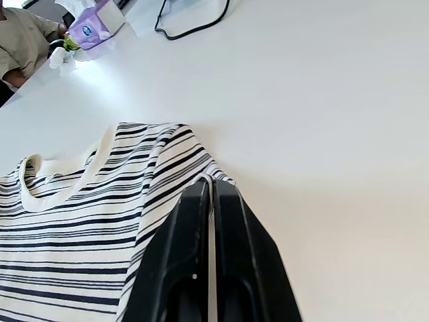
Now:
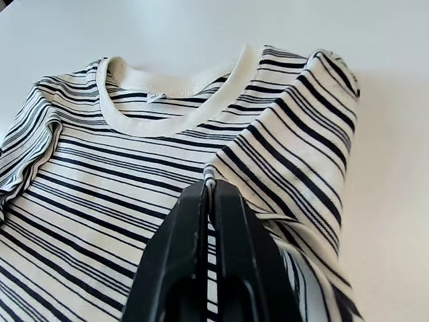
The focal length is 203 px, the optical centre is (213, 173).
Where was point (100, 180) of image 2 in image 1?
[11, 254]
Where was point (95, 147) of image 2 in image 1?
[11, 229]
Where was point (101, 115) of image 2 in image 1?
[20, 202]
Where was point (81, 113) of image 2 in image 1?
[8, 205]
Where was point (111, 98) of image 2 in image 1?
[28, 187]
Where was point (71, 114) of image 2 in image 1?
[1, 207]
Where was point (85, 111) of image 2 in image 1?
[11, 202]
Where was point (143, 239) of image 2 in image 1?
[37, 294]
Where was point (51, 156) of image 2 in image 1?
out of view
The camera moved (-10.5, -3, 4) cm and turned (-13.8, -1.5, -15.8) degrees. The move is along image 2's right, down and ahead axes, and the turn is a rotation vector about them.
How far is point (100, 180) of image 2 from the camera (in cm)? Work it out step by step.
Match in image 1: (11, 254)
Lens distortion: small
With the camera's turn undone = (11, 254) rotated by (13.8, 1.5, 15.8) degrees = (20, 148)
Parallax in x = 20 − 100 = -80 px
Pixels from centre = 20 − 213 = -193 px
Depth = (focal length × move right − pixels from centre × move ahead) ÷ parallax = (203 × (-10.5) − (-193) × 4) ÷ (-80) = (-2131.5 − (-772)) ÷ (-80) = -1359.5 ÷ (-80) = 17.0 cm
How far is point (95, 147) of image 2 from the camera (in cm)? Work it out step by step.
Match in image 1: (11, 229)
Lens distortion: small
With the camera's turn undone = (11, 229) rotated by (13.8, 1.5, 15.8) degrees = (21, 125)
Parallax in x = 21 − 95 = -74 px
Pixels from centre = 21 − 213 = -192 px
Depth = (focal length × move right − pixels from centre × move ahead) ÷ parallax = (203 × (-10.5) − (-192) × 4) ÷ (-74) = (-2131.5 − (-768)) ÷ (-74) = -1363.5 ÷ (-74) = 18.4 cm
